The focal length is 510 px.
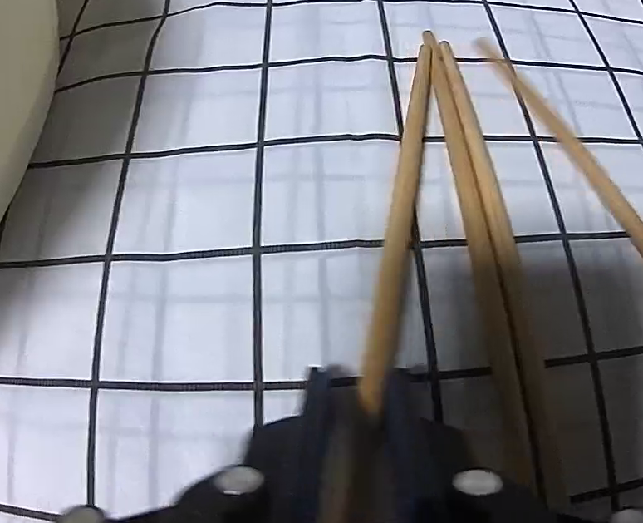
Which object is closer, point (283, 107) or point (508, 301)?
point (508, 301)

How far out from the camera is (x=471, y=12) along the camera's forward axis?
7.61 inches

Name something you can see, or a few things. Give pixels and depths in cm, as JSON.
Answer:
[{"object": "black-and-white checked cloth", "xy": [192, 199], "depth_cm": 15.7}]

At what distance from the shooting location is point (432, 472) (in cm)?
8.3

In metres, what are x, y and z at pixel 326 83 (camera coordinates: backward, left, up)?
(-0.176, -0.001, 0.064)

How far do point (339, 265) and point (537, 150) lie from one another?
81 mm

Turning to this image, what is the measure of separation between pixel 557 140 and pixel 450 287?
7.2cm

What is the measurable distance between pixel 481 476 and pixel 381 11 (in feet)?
0.599

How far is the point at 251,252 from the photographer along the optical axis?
14.8cm

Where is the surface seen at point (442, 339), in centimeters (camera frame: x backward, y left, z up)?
(-13.5, -3.3, -2.1)

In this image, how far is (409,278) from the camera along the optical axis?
0.143m

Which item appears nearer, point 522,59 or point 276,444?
point 276,444

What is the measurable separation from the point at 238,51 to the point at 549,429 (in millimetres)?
170

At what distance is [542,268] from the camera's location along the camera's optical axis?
142 mm

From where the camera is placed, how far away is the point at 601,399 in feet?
0.408

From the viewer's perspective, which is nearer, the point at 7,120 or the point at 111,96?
the point at 7,120

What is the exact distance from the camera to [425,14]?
19.3cm

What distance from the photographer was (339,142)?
0.537ft
